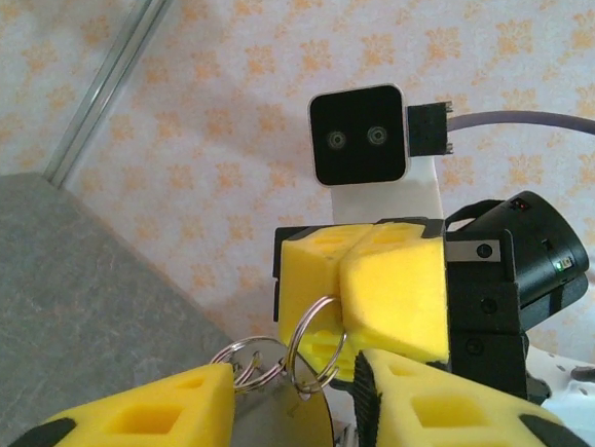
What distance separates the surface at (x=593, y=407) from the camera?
0.274 m.
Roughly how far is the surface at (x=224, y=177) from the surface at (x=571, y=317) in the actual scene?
0.612 m.
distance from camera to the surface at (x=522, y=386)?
0.148 m.
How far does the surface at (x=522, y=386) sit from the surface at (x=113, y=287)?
0.612 m.
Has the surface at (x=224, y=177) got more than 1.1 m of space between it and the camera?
No.
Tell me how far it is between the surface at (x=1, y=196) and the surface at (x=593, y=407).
0.771 m.
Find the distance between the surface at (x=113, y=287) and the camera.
0.631 m.
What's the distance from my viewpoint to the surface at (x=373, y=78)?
0.629 m.
